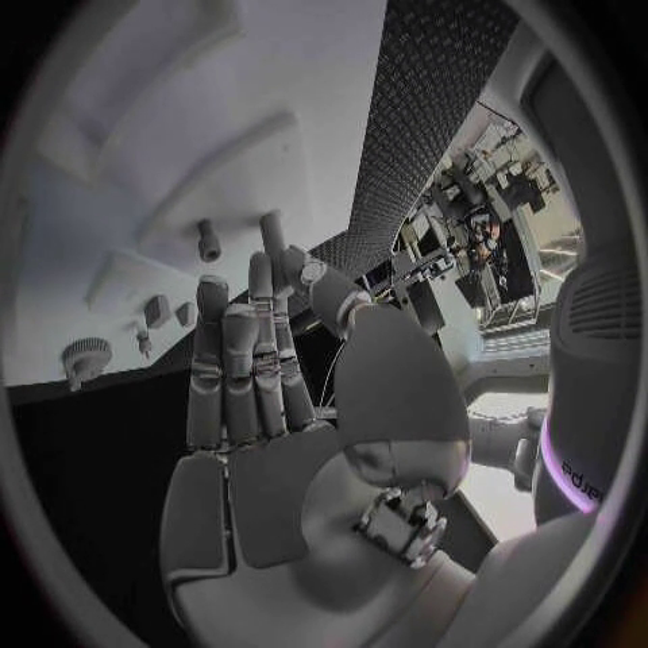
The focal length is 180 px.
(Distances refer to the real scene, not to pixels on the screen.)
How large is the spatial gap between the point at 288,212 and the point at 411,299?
1.258 m

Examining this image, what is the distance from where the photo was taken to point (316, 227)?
19.6cm

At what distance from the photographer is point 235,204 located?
0.102 meters

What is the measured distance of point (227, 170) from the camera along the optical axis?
0.078 metres

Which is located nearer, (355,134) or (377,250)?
(355,134)

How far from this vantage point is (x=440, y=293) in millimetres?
2984

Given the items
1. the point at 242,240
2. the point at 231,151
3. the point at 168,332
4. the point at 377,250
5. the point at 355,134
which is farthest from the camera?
the point at 377,250

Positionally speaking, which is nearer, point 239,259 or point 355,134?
point 355,134

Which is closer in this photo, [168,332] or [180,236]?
[180,236]

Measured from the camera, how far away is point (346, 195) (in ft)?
0.547

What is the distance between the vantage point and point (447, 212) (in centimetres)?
172.9

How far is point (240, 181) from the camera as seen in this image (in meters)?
0.089

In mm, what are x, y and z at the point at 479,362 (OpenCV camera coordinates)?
(3389, 668, 2894)

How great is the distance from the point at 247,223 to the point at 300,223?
60mm

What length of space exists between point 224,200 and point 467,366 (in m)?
4.408

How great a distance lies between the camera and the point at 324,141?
0.320 ft

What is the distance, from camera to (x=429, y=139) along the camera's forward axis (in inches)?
5.07

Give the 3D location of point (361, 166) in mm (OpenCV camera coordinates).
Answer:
(39, -117, 143)

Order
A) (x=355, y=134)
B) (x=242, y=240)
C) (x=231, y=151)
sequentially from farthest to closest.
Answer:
(x=242, y=240), (x=355, y=134), (x=231, y=151)

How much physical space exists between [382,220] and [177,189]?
284 mm

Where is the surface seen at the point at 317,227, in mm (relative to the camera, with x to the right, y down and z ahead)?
(-1, -87, 197)

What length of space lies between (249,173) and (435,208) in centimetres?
310.9

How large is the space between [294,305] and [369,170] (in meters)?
0.356
